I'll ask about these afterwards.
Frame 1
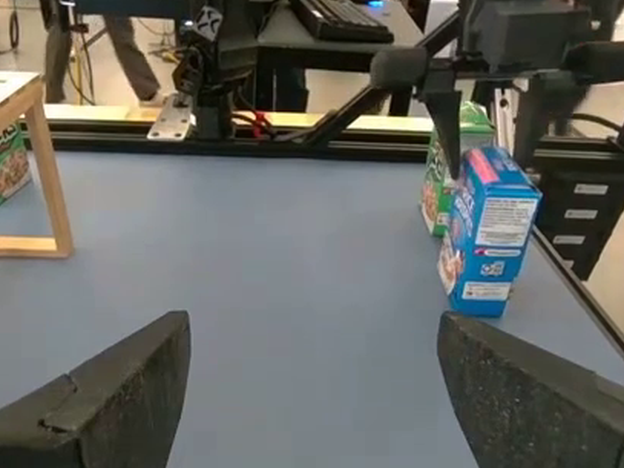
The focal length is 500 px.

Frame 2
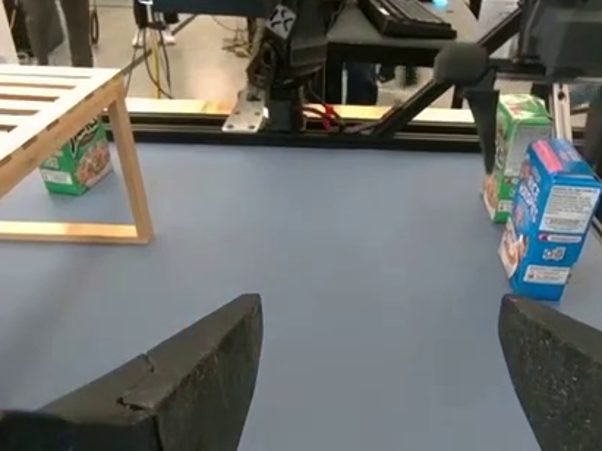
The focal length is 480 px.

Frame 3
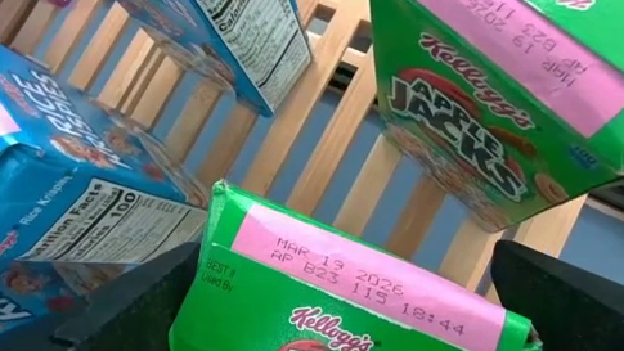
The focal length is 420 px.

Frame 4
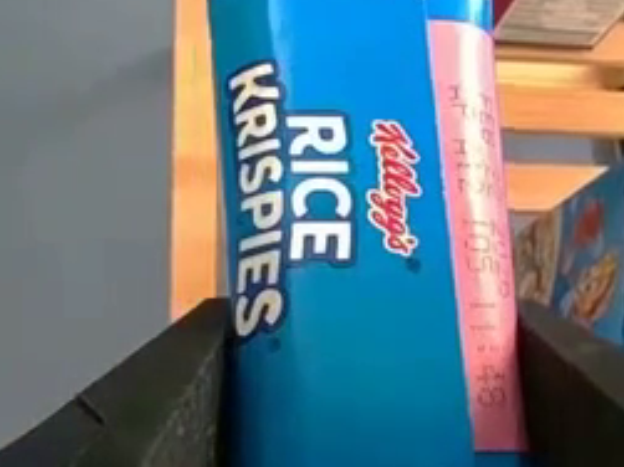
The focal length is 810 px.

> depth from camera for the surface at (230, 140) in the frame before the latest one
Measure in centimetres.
23.0 cm
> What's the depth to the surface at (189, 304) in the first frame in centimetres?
41.1 cm
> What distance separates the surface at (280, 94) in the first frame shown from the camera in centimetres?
107.8 cm
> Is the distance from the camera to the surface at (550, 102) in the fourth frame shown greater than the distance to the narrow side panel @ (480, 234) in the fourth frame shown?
yep
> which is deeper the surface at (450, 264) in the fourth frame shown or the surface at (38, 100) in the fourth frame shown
the surface at (38, 100) in the fourth frame shown
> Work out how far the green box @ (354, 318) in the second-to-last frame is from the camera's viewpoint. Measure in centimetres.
7.9 cm
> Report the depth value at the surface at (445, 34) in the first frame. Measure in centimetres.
59.5 cm
